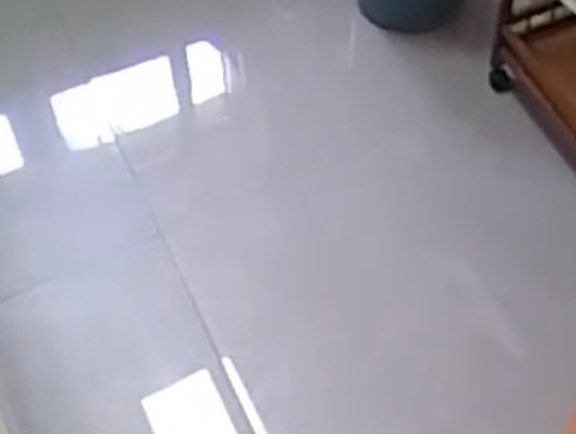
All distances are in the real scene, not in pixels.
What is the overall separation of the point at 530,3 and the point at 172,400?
1.207 m

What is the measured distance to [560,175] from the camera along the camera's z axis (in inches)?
71.15

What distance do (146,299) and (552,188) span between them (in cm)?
67.8

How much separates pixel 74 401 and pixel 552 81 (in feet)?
2.976

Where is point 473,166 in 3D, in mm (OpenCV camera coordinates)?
(305, -83, 1807)

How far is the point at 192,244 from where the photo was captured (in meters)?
1.668

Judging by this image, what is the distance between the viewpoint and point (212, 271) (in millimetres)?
1670

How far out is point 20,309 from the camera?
161.3 cm

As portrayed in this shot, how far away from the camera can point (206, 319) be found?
5.437 feet

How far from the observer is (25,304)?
1626 mm

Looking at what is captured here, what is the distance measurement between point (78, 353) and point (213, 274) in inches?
8.90

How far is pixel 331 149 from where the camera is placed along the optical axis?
182.9 centimetres

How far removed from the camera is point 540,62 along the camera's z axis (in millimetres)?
1825

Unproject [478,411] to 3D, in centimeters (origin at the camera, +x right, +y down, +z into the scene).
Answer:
(28.4, 28.8, 165.9)

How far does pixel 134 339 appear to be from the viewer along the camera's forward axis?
1624 mm

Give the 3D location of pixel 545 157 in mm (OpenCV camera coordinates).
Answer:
(430, -98, 1823)

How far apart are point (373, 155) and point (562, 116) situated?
0.317m

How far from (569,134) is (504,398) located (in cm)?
44.3
